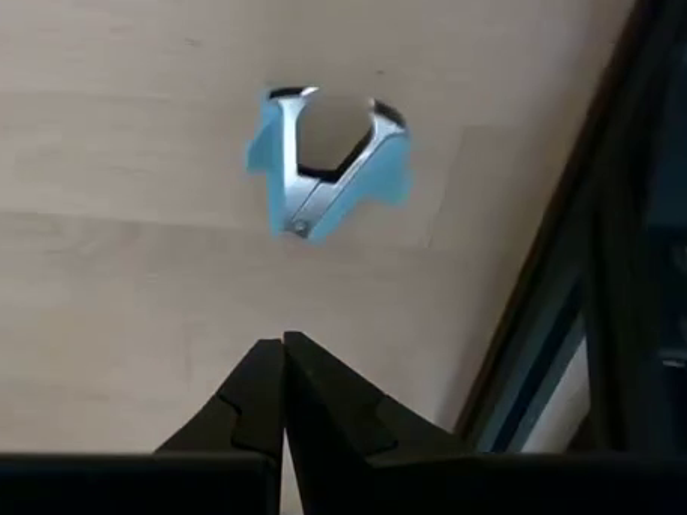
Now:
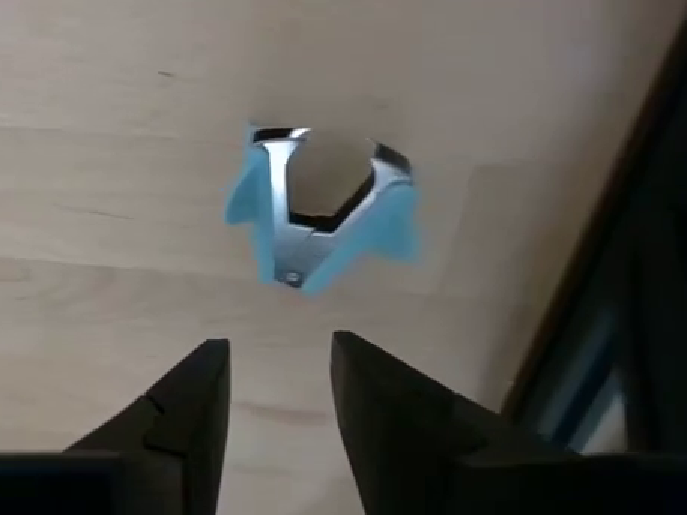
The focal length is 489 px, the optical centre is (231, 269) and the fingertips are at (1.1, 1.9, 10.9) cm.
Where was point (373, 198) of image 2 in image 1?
[372, 150]
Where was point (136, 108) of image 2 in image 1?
[165, 74]
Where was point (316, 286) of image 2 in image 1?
[321, 235]
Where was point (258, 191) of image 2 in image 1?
[272, 144]
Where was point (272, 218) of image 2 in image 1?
[283, 170]
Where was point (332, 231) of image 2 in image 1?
[336, 182]
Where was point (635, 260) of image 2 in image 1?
[594, 211]
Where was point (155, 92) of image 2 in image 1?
[183, 58]
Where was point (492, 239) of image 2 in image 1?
[477, 194]
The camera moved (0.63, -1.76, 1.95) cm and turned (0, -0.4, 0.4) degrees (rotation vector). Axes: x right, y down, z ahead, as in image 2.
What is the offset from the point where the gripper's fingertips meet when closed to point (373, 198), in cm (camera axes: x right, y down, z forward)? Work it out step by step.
In image 1: (372, 150)
Lens distortion: small
Corrected for the turn = (372, 150) rotated by (0, 0.4, -0.4) degrees = (375, 149)
Shift in y = 149 - 198 = -49 px
Pixels from centre = 149 - 269 = -120 px
Depth = (focal length · move down - pixels from centre · move ahead) / shift = (489 · (-1.76) - (-120) · 1.95) / (-49) = (-860.64 - (-234)) / (-49) = -626.64 / (-49) = 12.8 cm
Right of the camera = (x - centre x) · depth / focal length = (373 - 231) · 12.8 / 489 = 3.7 cm
Down from the camera = (y - centre y) · depth / focal length = (198 - 269) · 12.8 / 489 = -1.9 cm
Offset = (right, down, depth) - fingertips = (3.7, -1.9, 12.8) - (1.1, 1.9, 10.9) = (2.6, -3.8, 1.9) cm
If I closed now, would that point be between the fingertips? no
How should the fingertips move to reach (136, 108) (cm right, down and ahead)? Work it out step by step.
In image 1: (165, 74)
Lens distortion: small
Corrected for the turn = (165, 74) rotated by (0, 0.4, -0.4) degrees = (167, 75)
Shift in y = 75 - 108 = -33 px
Pixels from centre = 75 - 269 = -194 px
Depth = (focal length · move down - pixels from centre · move ahead) / shift = (489 · (-1.76) - (-194) · 1.95) / (-33) = (-860.64 - (-378.3)) / (-33) = -482.34 / (-33) = 14.6 cm
Right of the camera = (x - centre x) · depth / focal length = (136 - 231) · 14.6 / 489 = -2.8 cm
Down from the camera = (y - centre y) · depth / focal length = (108 - 269) · 14.6 / 489 = -4.8 cm
Offset = (right, down, depth) - fingertips = (-2.8, -4.8, 14.6) - (1.1, 1.9, 10.9) = (-3.9, -6.7, 3.7) cm
If I closed now, would that point be between the fingertips? no
